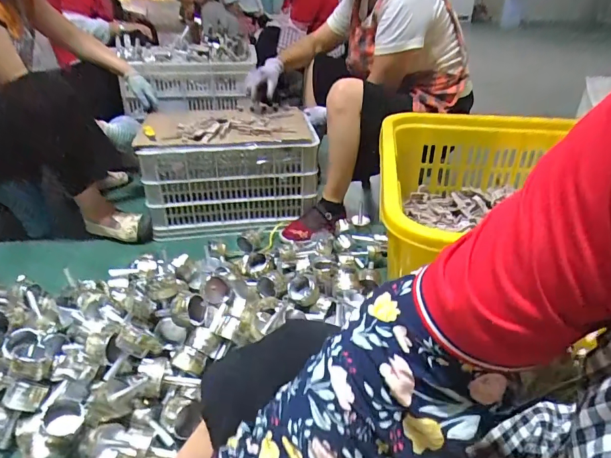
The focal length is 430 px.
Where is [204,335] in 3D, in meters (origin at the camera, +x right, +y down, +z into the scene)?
(-0.189, 0.199, 0.794)

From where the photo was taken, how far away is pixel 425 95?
4.018 feet

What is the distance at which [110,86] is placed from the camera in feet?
4.847

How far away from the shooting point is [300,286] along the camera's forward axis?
0.977 metres

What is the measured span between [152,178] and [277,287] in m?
0.475

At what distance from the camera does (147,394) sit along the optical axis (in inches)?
28.81

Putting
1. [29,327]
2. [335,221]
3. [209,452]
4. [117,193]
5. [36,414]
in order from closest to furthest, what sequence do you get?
[209,452]
[36,414]
[29,327]
[335,221]
[117,193]

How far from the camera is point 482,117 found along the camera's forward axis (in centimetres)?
102.9

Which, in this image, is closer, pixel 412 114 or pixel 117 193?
pixel 412 114

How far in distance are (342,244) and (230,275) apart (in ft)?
1.194

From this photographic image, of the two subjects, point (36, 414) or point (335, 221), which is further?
point (335, 221)

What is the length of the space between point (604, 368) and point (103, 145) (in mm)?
1470

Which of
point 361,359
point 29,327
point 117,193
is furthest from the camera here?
point 117,193

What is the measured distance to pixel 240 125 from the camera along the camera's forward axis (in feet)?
3.943

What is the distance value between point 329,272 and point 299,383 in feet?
2.328

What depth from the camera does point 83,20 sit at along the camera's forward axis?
164.4 centimetres

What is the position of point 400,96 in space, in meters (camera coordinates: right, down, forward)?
(0.272, -0.379, 1.217)

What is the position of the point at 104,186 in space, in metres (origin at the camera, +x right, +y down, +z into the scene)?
(-0.714, -0.151, 1.513)

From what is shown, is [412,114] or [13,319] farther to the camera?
[412,114]

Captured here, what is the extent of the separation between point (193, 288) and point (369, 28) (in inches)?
36.56

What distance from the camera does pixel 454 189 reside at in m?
1.119

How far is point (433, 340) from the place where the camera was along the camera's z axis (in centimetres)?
26.5

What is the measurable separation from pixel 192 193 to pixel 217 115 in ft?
0.827
